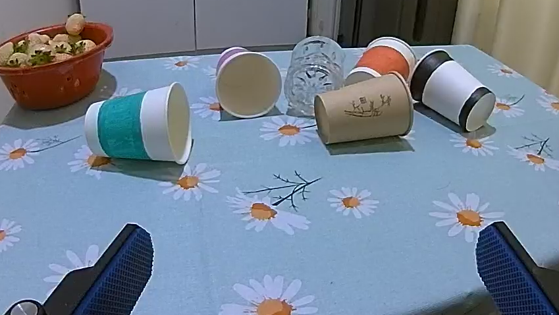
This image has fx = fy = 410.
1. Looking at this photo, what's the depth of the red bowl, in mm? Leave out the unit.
412
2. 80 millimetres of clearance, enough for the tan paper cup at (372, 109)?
Yes.
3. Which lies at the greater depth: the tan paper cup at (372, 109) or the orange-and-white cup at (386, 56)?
orange-and-white cup
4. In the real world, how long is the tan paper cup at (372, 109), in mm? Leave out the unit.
98
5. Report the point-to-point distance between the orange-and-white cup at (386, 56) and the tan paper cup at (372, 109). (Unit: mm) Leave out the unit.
122
